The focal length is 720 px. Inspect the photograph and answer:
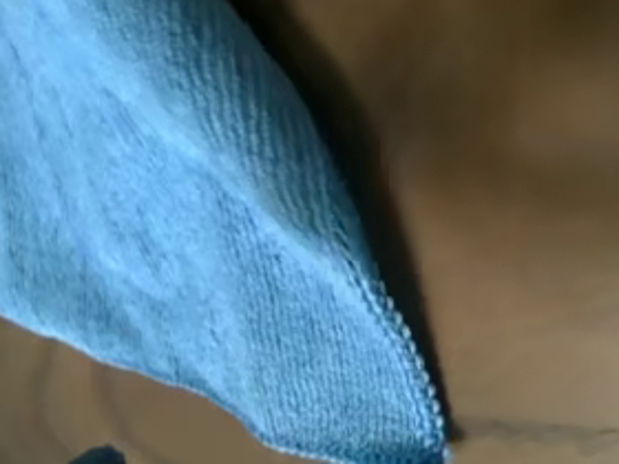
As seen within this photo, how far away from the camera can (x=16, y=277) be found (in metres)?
0.229

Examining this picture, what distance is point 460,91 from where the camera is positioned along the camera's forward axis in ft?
0.319

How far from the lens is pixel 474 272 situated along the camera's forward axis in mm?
106

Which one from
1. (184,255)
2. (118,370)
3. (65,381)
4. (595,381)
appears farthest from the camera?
(65,381)

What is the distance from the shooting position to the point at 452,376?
0.384ft

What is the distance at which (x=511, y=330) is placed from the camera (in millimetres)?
104

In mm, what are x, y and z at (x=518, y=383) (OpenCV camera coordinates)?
(32, 23, 107)

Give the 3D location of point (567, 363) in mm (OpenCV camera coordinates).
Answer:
(37, 19, 99)

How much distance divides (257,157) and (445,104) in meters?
0.036

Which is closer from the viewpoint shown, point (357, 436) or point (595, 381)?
point (595, 381)

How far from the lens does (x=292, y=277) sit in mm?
134

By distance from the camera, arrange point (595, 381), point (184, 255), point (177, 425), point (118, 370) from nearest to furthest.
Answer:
point (595, 381)
point (184, 255)
point (177, 425)
point (118, 370)

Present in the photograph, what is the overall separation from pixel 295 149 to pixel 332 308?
1.19 inches

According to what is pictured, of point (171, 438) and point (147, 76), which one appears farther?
point (171, 438)

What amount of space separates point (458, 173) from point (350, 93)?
2.3 centimetres

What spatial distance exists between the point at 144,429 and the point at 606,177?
18.5cm

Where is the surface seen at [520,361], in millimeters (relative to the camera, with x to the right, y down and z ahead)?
(32, 19, 105)

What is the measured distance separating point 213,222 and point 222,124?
0.089ft

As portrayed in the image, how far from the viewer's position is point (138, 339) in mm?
189

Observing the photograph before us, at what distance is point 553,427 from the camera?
0.104 m

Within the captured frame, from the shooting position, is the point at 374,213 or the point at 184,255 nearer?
the point at 374,213

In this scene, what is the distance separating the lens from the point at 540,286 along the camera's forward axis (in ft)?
0.321

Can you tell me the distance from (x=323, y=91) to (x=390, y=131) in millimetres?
15
